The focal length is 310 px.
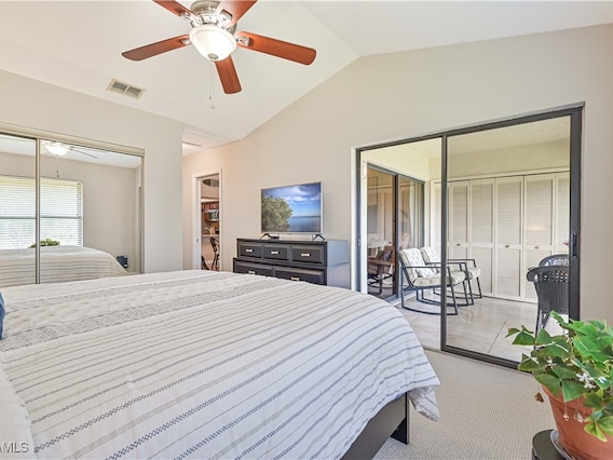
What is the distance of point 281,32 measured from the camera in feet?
9.77

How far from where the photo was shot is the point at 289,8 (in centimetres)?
274

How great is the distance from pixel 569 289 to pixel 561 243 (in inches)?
15.5

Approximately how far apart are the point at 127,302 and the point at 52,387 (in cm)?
82

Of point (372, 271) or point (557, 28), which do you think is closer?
point (557, 28)

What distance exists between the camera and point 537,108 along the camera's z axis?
8.27ft

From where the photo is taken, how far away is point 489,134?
2958 mm

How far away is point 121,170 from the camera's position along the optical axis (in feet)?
11.4

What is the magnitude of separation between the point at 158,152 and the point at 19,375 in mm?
3472

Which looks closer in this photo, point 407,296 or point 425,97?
point 425,97

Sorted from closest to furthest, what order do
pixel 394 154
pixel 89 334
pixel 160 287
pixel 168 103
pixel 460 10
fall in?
pixel 89 334 < pixel 160 287 < pixel 460 10 < pixel 168 103 < pixel 394 154

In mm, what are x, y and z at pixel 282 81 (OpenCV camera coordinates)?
(-300, -1807, 3718)

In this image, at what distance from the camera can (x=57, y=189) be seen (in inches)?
120

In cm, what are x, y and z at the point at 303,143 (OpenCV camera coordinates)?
(-4, -117, 413)

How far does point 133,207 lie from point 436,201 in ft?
12.4

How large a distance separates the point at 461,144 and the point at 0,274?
4526mm

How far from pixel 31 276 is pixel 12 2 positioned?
7.46 feet

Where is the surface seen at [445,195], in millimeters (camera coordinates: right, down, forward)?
(1398, -344, 3131)

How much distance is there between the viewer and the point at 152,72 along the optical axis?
307 centimetres

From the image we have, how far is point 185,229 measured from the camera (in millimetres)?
5681

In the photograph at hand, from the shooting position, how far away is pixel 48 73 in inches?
109

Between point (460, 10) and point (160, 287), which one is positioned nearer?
point (160, 287)

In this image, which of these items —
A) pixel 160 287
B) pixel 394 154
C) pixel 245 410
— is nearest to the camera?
pixel 245 410
